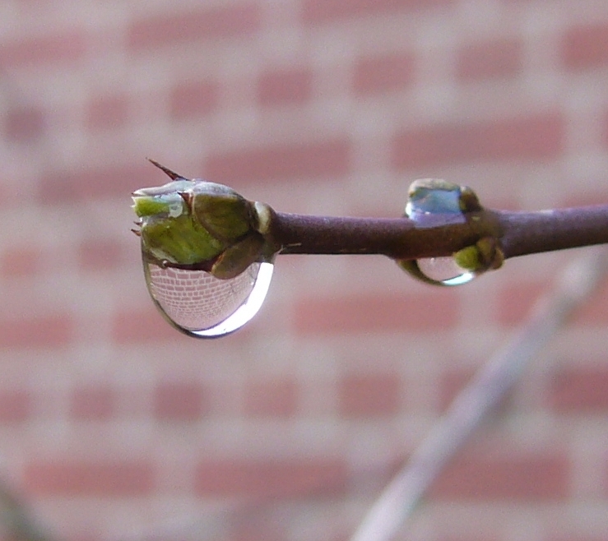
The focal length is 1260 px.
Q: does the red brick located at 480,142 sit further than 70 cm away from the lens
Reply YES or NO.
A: YES
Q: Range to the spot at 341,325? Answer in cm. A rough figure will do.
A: approximately 152 cm
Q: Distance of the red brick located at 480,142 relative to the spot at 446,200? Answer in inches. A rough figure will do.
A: approximately 37 in
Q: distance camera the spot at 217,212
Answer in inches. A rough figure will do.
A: approximately 18 in
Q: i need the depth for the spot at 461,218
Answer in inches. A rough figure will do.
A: approximately 20 in
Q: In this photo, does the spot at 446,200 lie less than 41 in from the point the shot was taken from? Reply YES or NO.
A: YES
